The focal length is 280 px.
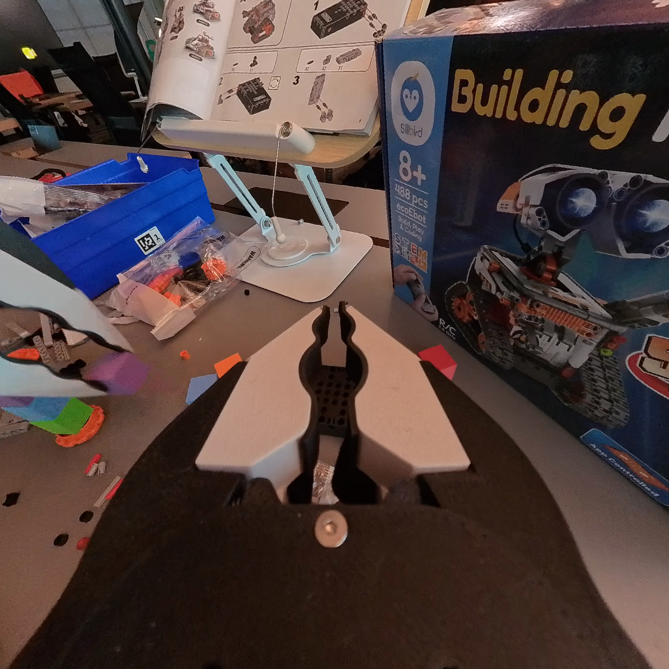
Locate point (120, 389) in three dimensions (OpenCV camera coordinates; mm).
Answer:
(-165, 42, 216)

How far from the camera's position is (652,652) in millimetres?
145

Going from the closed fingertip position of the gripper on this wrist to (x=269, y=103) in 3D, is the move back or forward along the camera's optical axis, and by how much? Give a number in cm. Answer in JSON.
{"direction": "forward", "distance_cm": 10.3}

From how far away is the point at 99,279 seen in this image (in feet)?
1.349

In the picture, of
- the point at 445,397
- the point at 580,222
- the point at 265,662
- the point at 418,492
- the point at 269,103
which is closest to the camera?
the point at 265,662

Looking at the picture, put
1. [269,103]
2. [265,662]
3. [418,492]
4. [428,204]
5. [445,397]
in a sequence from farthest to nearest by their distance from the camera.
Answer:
[269,103] > [428,204] > [445,397] > [418,492] > [265,662]

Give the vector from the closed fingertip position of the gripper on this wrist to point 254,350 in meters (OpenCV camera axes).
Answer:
(-0.090, 0.033, 0.162)

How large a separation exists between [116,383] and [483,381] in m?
0.304

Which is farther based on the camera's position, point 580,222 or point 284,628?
point 580,222

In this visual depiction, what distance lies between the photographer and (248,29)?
10.47 inches

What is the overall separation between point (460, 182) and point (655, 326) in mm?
128

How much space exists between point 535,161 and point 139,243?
507 millimetres

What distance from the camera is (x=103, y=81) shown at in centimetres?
183.4

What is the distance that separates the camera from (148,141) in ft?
6.236

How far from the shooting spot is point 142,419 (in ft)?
0.893

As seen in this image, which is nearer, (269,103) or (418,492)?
(418,492)

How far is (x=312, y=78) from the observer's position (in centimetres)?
23.7

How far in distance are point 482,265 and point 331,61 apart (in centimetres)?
20.6

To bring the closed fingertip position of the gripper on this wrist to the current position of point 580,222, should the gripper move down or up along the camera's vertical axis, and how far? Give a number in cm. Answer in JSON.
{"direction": "up", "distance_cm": 4.0}

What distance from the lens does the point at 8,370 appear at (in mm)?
162

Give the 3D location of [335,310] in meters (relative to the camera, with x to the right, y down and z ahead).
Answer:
(0.001, -0.029, 0.337)

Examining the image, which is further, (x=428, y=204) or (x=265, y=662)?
(x=428, y=204)

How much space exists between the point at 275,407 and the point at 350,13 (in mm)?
310

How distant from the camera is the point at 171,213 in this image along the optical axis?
0.463 m

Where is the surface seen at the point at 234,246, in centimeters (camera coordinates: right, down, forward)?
(-14.4, -12.7, 40.3)

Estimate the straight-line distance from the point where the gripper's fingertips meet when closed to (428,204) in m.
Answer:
0.130

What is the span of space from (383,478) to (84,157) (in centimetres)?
131.1
